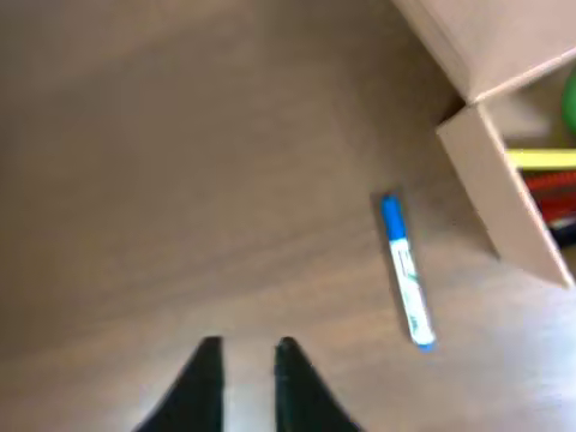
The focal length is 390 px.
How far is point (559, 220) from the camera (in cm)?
31.0
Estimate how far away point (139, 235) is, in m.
0.414
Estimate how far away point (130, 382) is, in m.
0.425
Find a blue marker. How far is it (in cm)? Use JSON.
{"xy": [420, 330], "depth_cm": 34.5}
